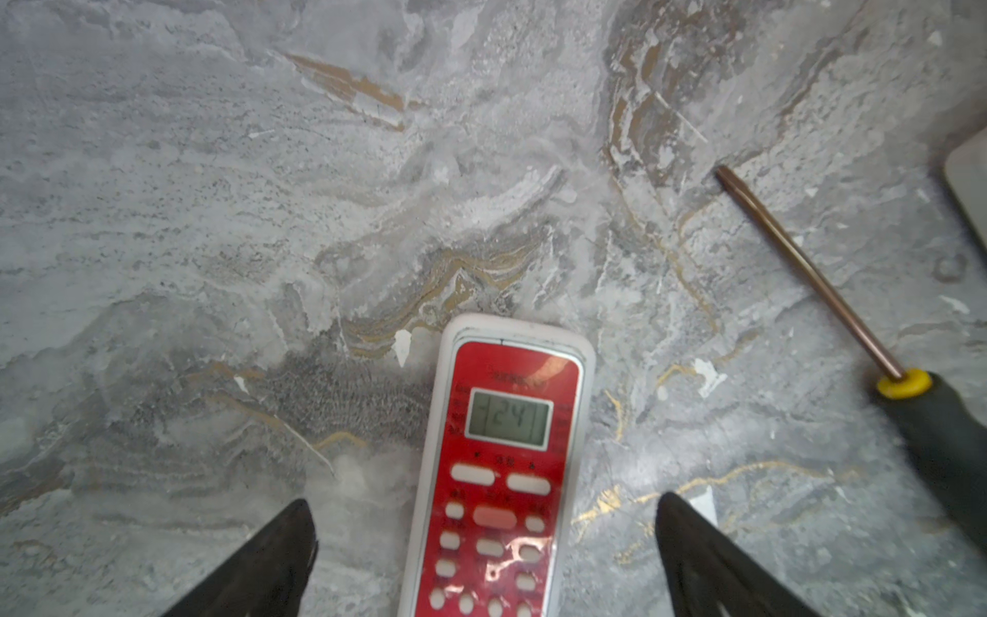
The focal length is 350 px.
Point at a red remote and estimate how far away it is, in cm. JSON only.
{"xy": [501, 481], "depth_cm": 11.7}
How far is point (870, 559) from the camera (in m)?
0.134
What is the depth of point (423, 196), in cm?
13.2
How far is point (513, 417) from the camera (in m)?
0.116
